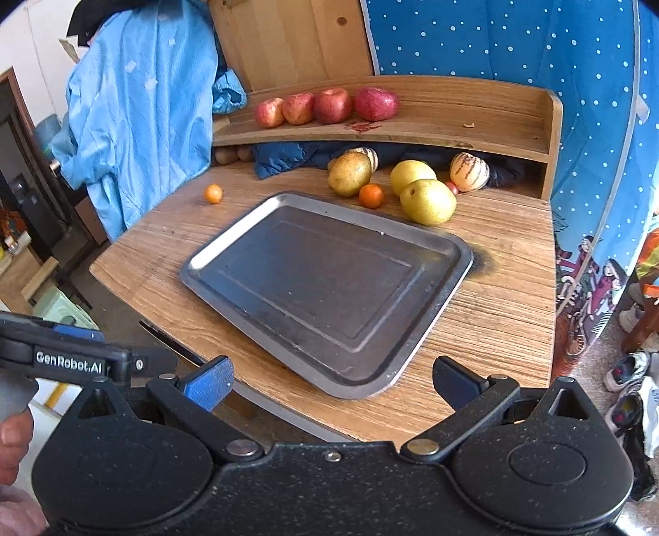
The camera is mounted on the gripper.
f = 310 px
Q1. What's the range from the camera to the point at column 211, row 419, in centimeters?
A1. 6.5 cm

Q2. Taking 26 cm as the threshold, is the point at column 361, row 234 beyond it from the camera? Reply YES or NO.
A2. YES

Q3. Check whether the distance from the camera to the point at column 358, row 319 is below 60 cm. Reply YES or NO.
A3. YES

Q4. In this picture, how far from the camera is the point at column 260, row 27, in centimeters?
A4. 44.5 cm

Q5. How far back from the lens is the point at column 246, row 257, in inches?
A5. 14.5 in

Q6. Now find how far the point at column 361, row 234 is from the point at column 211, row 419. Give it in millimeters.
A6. 305 mm

